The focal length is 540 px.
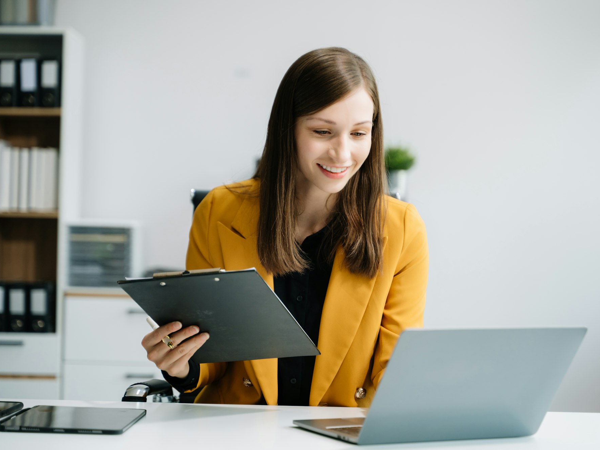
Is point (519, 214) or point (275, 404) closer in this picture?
point (275, 404)

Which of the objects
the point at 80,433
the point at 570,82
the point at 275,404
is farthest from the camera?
the point at 570,82

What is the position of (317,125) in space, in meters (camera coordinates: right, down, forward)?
(0.04, -0.22, 1.18)

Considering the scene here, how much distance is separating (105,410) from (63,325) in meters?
1.84

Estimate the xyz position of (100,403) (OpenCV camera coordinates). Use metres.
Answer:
(-0.37, 0.33, 1.01)

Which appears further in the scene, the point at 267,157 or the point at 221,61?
the point at 221,61

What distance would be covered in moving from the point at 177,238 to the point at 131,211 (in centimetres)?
29

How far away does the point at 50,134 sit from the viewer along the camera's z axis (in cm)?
291

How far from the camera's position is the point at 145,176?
9.69 feet

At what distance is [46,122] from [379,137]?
222 centimetres

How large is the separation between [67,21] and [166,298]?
8.59 feet

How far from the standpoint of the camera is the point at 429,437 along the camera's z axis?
80 centimetres

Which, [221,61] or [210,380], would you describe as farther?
[221,61]

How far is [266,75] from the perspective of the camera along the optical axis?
2.95 meters

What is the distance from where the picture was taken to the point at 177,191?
295 centimetres

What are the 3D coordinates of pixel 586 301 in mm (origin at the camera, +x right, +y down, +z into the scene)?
(1511, 403, 2852)

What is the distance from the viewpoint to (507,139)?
2.88m

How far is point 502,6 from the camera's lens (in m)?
2.87

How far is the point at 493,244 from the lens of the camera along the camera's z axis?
2.89 metres

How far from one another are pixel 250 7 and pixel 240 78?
0.38m

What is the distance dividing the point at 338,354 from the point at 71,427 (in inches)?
22.6

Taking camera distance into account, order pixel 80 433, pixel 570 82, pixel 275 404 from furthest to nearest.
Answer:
pixel 570 82, pixel 275 404, pixel 80 433

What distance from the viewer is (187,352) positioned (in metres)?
1.01
